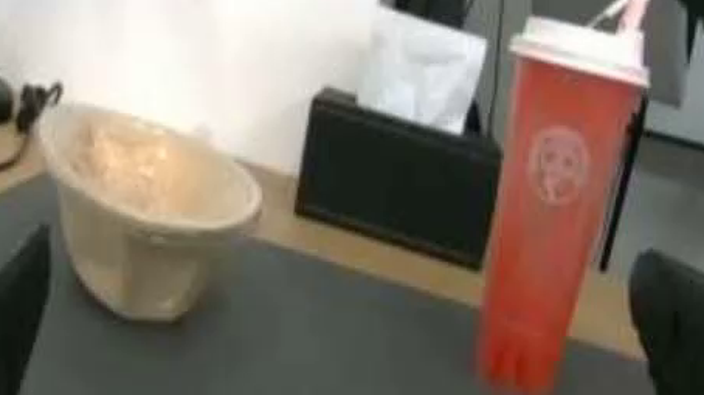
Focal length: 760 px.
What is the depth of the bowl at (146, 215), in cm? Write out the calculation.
Real size ≈ 12.8 cm
Edges: (38, 136), (214, 265)
Size in pixels = sqrt((214 - 38)^2 + (265 - 136)^2) = 218 px
Distance from the camera = focal length * real size / size in pixels = 760 * 12.8 / 218 = 44.6 cm
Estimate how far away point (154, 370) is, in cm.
43.1
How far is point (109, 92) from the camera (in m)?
0.978
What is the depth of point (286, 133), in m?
0.947
